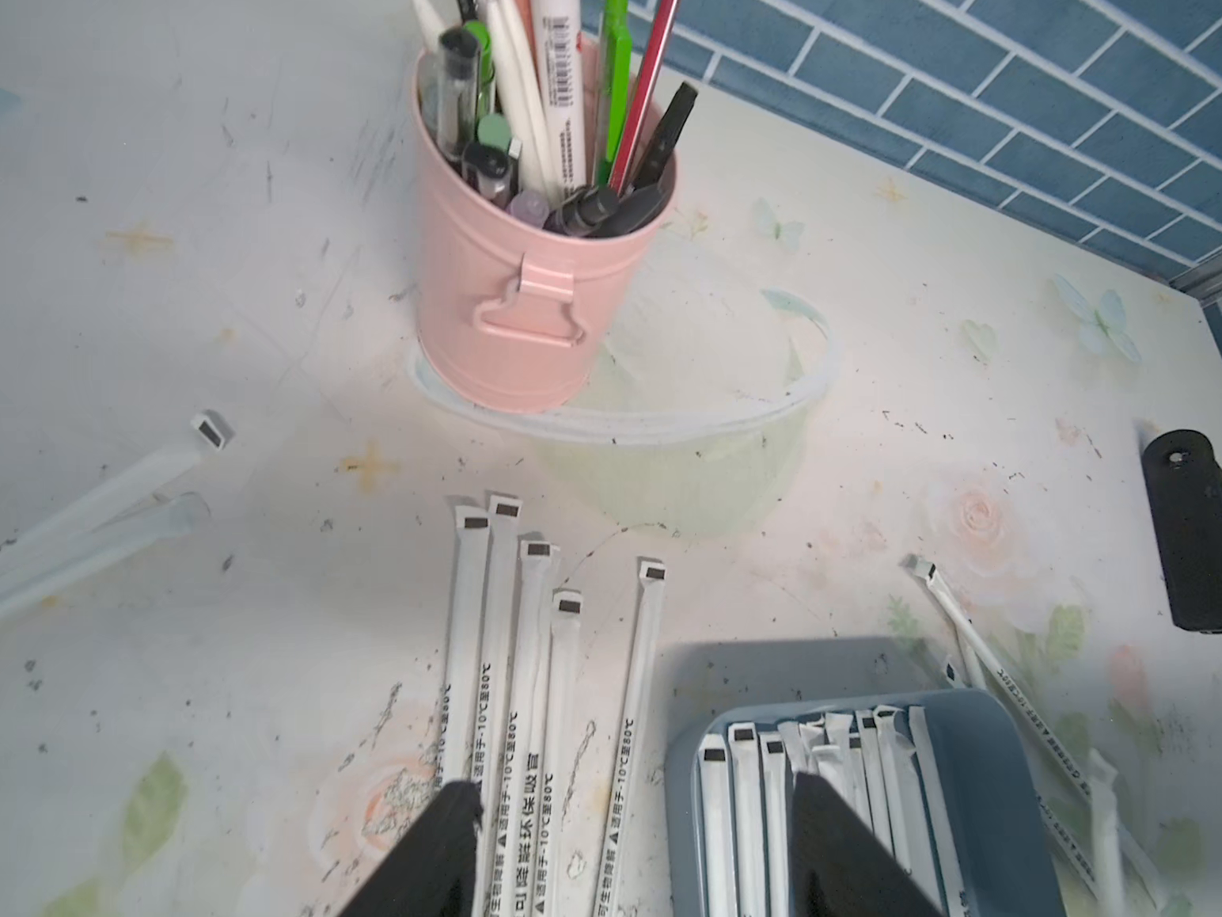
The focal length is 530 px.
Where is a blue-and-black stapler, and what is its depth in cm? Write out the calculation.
Location: (1192, 534)
Endpoints: (1177, 429), (1217, 633)
Size in the image = sqrt((1217 - 1177)**2 + (633 - 429)**2) = 208 px
Real size ~ 16.0 cm
Distance from the camera = focal length * real size / size in the image = 530 * 16.0 / 208 = 40.8 cm
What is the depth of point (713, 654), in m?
0.270
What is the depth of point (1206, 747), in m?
0.389
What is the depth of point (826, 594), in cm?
30.6
